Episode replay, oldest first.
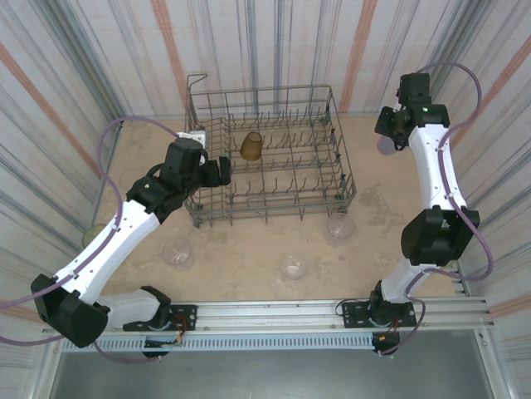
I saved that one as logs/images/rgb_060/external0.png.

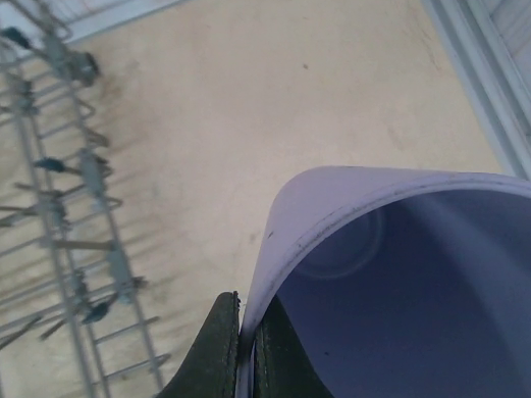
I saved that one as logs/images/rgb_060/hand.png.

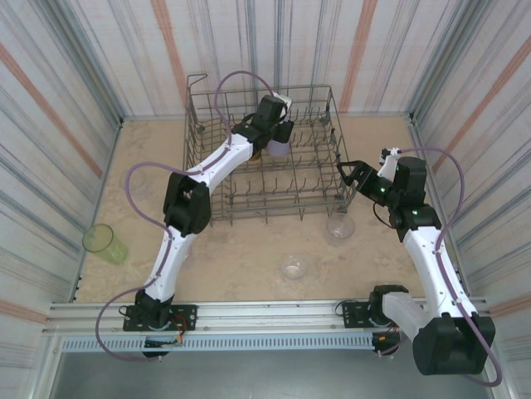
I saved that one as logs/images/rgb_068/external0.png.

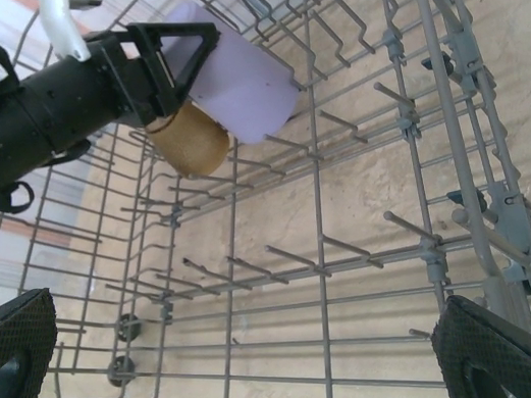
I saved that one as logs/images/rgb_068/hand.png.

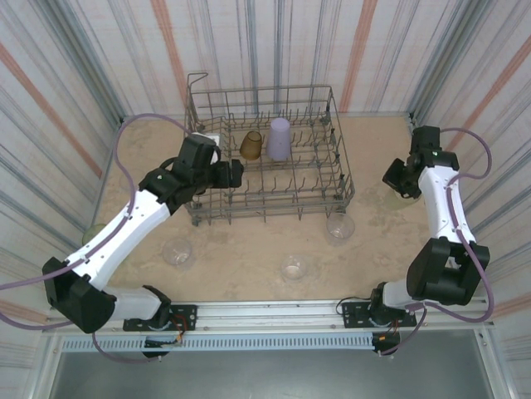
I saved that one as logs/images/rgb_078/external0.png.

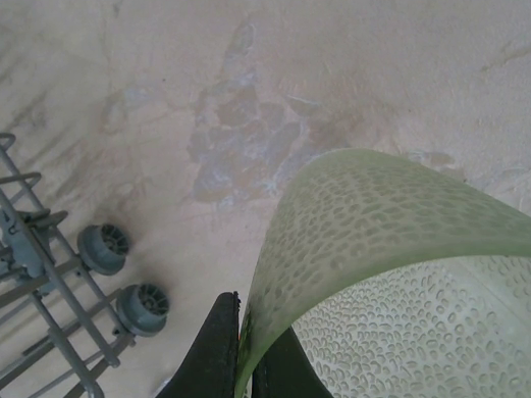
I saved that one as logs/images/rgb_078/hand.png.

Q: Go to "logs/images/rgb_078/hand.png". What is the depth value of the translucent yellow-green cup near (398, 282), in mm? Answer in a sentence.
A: It's 135mm away.
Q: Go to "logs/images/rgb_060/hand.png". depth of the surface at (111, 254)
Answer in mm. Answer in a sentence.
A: Its depth is about 278mm.
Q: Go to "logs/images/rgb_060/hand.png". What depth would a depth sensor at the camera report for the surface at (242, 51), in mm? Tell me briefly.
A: 383mm or so.
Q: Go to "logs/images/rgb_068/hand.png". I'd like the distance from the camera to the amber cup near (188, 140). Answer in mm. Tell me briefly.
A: 412mm, roughly.
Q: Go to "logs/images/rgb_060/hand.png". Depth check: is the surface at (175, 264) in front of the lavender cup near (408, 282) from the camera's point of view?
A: No
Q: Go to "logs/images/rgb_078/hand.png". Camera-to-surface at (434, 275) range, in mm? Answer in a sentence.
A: The depth is 132mm.
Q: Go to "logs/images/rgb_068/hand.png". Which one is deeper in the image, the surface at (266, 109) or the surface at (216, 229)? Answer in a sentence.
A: The surface at (216, 229) is farther.
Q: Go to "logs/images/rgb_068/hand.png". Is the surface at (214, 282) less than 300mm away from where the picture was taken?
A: No
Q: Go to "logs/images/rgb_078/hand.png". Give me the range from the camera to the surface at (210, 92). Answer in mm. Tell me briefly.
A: Roughly 249mm.
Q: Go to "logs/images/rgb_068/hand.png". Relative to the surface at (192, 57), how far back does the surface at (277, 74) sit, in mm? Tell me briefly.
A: 61mm more distance.
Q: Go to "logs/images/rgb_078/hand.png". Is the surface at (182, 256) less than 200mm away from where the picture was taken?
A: No
